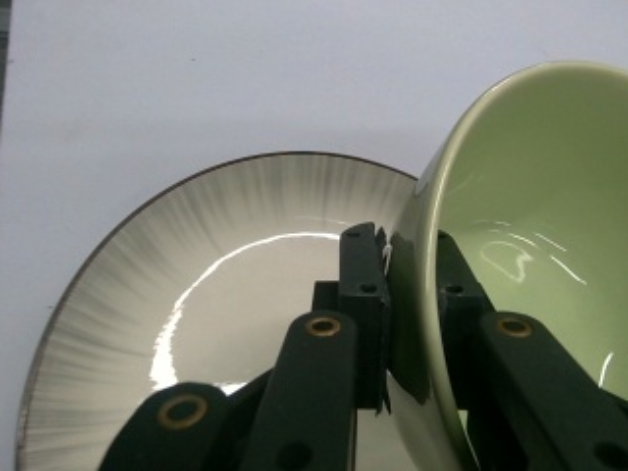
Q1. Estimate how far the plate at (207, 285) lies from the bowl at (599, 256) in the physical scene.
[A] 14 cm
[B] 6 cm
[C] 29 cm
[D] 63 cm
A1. A

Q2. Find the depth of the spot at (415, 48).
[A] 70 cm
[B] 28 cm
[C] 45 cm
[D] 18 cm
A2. B

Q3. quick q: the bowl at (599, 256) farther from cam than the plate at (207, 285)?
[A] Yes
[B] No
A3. B

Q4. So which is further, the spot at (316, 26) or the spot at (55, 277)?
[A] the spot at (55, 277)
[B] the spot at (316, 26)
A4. B

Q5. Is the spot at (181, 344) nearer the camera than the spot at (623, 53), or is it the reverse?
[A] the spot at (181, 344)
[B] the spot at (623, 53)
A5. A

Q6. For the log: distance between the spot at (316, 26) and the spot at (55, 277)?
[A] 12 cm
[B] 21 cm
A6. B

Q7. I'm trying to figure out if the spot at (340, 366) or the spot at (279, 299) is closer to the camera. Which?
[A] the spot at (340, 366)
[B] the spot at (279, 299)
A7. A

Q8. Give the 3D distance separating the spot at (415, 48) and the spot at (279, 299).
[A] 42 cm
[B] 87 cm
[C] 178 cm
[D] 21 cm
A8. D

